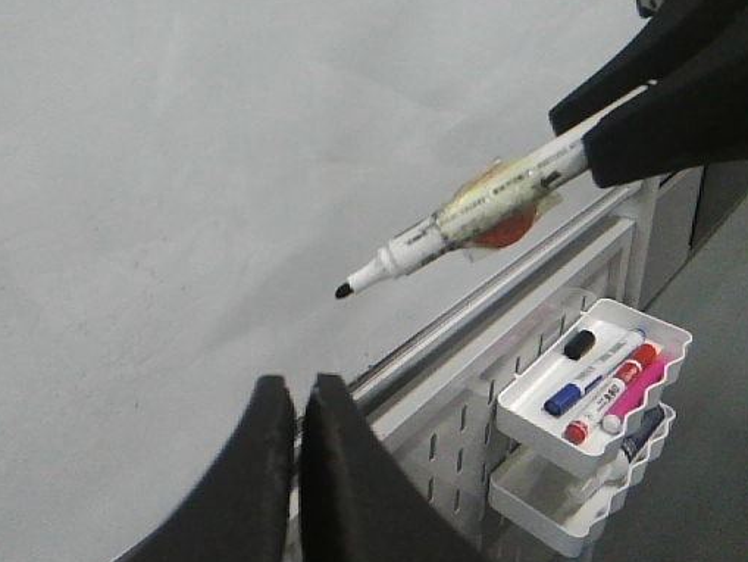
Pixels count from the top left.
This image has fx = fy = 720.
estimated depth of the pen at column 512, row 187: 24.6 centimetres
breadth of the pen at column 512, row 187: 1.6 centimetres
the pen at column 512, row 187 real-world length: 9.1 centimetres
